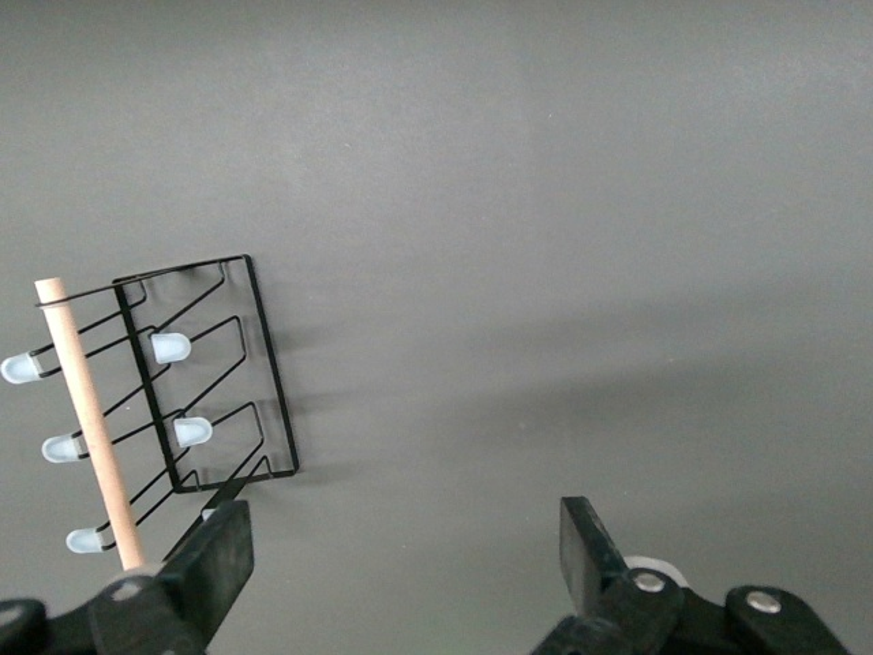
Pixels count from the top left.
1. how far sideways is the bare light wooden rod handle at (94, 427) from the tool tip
Compared with the fingertips, the bare light wooden rod handle at (94, 427) sits off to the side by 224 millimetres left.
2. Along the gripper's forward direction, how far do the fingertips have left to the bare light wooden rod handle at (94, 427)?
Counting only the direction the gripper points, the bare light wooden rod handle at (94, 427) is ahead of the jaw tips by 188 millimetres.
